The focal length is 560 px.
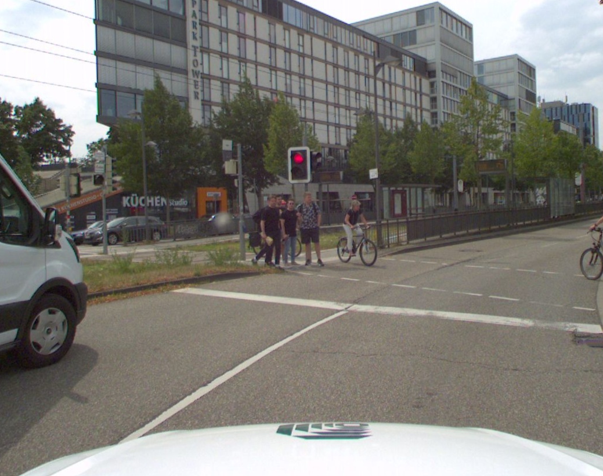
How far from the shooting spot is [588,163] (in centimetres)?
5055

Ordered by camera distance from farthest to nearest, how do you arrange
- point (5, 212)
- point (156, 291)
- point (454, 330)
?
1. point (156, 291)
2. point (454, 330)
3. point (5, 212)

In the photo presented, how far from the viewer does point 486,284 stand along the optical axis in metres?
10.8

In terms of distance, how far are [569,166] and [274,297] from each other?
126ft

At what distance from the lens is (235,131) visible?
153 feet

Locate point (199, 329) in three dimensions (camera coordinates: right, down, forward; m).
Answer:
(-1.24, 1.08, 6.94)

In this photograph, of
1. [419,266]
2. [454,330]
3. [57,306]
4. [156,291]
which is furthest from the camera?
[419,266]

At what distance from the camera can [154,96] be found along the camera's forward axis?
4055 cm

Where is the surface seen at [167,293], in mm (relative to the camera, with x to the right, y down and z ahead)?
(-2320, 927, 9921)

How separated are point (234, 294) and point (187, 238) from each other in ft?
63.0

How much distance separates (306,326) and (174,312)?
199cm

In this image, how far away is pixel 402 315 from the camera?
778 centimetres

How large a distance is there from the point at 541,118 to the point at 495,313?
3021 cm

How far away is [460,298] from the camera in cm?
916

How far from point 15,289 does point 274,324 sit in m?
3.17

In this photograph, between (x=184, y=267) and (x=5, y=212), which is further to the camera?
(x=184, y=267)

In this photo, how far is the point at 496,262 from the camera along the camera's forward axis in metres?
14.8

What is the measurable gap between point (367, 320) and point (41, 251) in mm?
4090

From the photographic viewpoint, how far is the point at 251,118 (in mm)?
46528

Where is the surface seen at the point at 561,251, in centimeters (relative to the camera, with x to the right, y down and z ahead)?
(820, 42, 1757)

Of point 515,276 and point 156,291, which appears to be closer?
point 156,291

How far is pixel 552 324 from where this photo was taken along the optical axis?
283 inches
